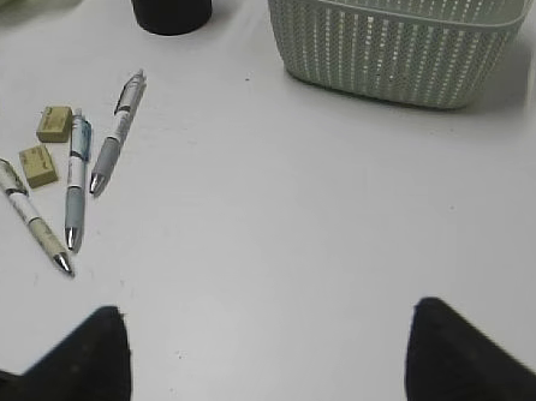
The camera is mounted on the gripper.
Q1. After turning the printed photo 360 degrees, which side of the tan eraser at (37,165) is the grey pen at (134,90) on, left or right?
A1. right

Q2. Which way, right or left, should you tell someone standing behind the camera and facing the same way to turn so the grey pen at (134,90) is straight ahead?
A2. left

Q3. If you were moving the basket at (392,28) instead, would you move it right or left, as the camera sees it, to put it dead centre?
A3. left

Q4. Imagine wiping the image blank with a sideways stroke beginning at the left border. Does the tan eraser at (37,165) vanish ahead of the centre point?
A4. yes

